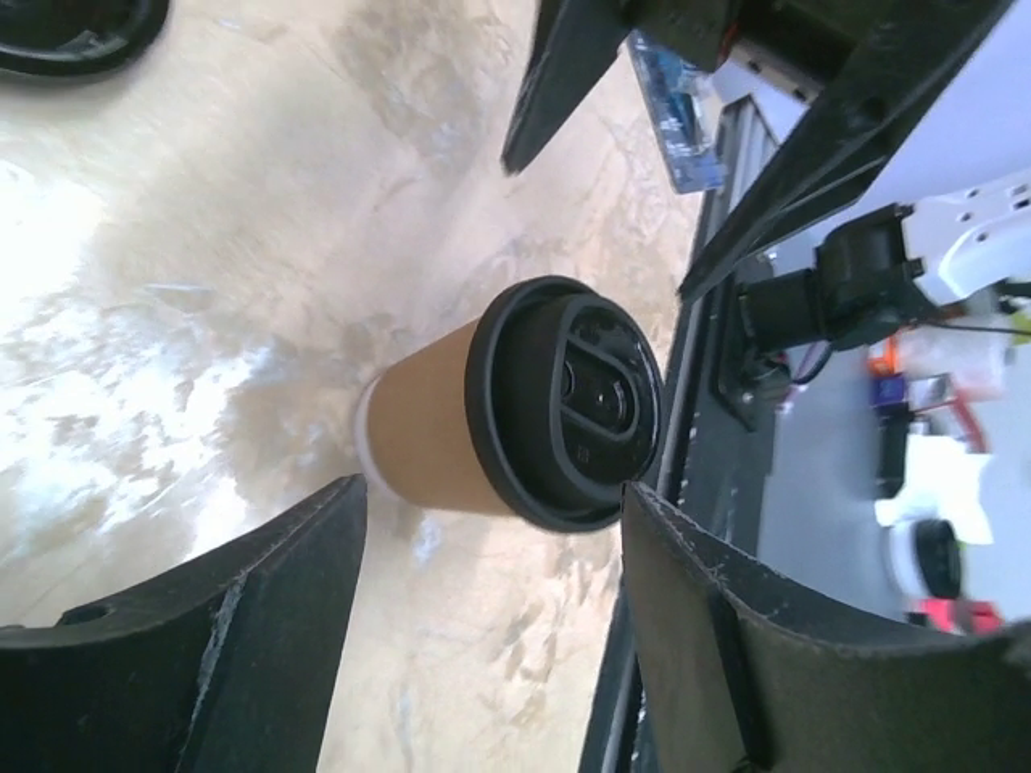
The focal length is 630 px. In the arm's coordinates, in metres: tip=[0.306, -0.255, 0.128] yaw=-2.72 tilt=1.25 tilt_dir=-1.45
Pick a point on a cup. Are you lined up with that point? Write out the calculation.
Cup: at (524, 414)
Where the gripper would land if it went straight down: (284, 525)
Error right in the image ≈ 0.029 m
Error up in the image ≈ 0.029 m
Image right, in the arm's axes = (cos(yaw), sin(yaw)) = (cos(-2.72), sin(-2.72)) = (-0.912, -0.409)
Image up, in the arm's axes = (-sin(yaw), cos(yaw)) = (0.409, -0.912)
Move = error right × image right + error up × image up = 0.029 × (-0.912, -0.409) + 0.029 × (0.409, -0.912) = (-0.015, -0.038) m
Goal = tip + move = (0.306, -0.255) + (-0.015, -0.038) = (0.291, -0.293) m
Length of the move = √((-0.015)² + (-0.038)²) = 0.041 m
Lined up (within 0.02 m)? 0.041 ≥ 0.02, so no
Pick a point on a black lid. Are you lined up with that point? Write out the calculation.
Black lid: at (564, 411)
Where the gripper would land if it went straight down: (284, 525)
Error right in the image ≈ 0.041 m
Error up in the image ≈ 0.031 m
Image right, in the arm's axes = (cos(yaw), sin(yaw)) = (cos(-2.72), sin(-2.72)) = (-0.912, -0.409)
Image up, in the arm's axes = (-sin(yaw), cos(yaw)) = (0.409, -0.912)
Move = error right × image right + error up × image up = 0.041 × (-0.912, -0.409) + 0.031 × (0.409, -0.912) = (-0.025, -0.045) m
Goal = tip + move = (0.306, -0.255) + (-0.025, -0.045) = (0.281, -0.300) m
Length of the move = √((-0.025)² + (-0.045)²) = 0.051 m
Lined up (within 0.02 m)? 0.051 ≥ 0.02, so no
